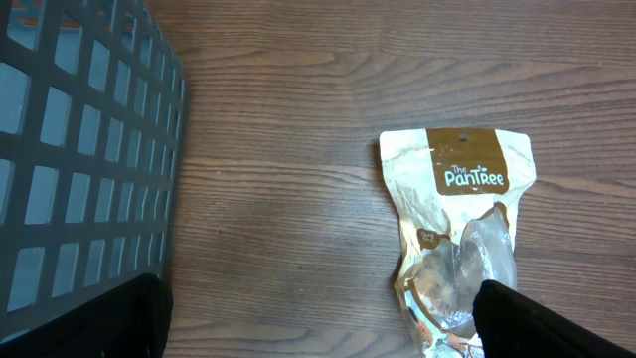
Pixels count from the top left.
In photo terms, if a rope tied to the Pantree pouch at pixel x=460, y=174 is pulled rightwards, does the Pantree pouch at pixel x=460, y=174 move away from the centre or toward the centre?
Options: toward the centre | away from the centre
away from the centre
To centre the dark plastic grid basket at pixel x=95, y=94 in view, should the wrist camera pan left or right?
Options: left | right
left
